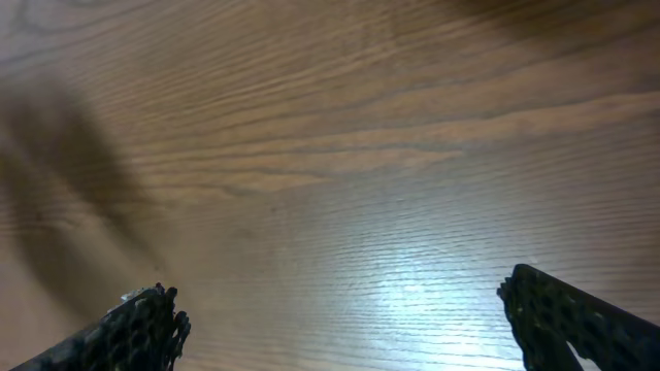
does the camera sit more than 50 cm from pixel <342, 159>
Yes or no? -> no
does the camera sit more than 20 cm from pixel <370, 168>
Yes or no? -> yes
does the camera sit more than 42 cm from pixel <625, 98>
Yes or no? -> no
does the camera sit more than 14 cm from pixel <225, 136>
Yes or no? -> yes
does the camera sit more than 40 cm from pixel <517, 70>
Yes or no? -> no
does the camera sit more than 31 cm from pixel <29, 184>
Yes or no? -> yes
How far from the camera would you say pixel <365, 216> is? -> 26.4 cm
